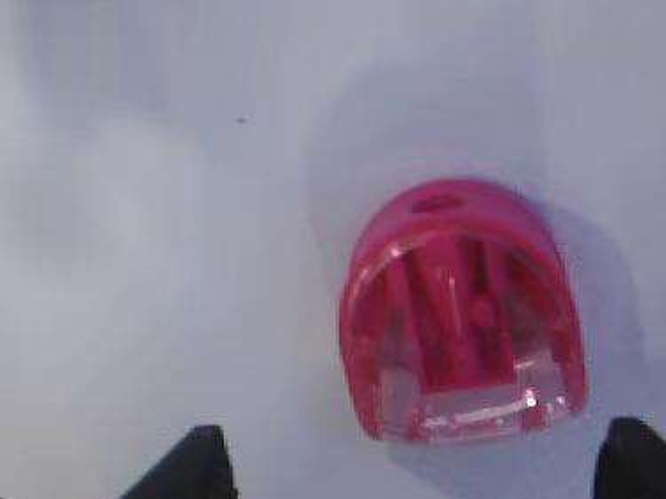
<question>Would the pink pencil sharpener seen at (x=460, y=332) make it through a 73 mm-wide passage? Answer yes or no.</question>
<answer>yes</answer>
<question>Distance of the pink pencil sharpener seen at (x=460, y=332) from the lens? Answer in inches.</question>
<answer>about 5.1 in</answer>
